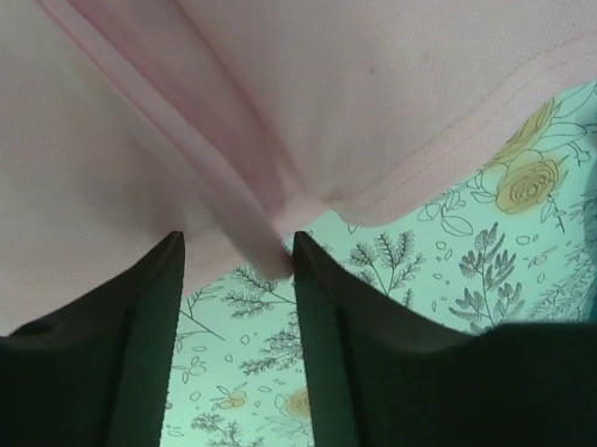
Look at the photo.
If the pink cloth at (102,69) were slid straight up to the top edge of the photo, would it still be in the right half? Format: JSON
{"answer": "no"}

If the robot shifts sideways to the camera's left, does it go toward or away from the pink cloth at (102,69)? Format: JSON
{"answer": "toward"}

